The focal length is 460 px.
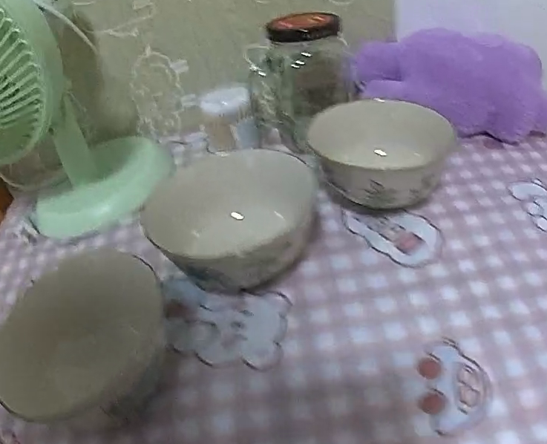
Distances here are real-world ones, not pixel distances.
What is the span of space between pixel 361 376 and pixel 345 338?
3.1cm

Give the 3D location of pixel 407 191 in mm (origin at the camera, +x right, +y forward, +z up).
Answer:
(101, 341, 26)

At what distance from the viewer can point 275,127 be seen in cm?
47.9

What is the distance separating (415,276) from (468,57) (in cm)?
26.3

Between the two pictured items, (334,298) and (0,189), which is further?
(0,189)

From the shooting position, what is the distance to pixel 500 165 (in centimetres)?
42.7

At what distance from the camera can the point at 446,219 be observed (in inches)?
14.58

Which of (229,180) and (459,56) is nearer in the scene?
(229,180)

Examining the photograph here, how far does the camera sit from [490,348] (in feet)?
0.888

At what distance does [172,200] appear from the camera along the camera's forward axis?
34.9 centimetres

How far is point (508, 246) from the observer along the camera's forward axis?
0.339m

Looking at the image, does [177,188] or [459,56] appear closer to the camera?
[177,188]

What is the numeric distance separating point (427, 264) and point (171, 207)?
0.656 ft

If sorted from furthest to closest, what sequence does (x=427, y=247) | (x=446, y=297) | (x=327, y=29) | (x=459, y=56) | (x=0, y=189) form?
(x=0, y=189) → (x=459, y=56) → (x=327, y=29) → (x=427, y=247) → (x=446, y=297)

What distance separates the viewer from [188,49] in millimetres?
510

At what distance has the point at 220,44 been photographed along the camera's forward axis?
1.668ft

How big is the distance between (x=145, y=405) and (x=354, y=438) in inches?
5.53

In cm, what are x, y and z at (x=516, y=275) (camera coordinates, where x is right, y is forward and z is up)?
(18.6, 31.5, -3.3)

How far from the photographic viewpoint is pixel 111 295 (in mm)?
294

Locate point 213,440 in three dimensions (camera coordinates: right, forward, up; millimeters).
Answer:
(-38, 254, -131)

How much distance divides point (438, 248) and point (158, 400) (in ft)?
0.789

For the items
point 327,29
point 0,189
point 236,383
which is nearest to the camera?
point 236,383

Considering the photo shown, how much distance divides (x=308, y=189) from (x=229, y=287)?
0.288ft
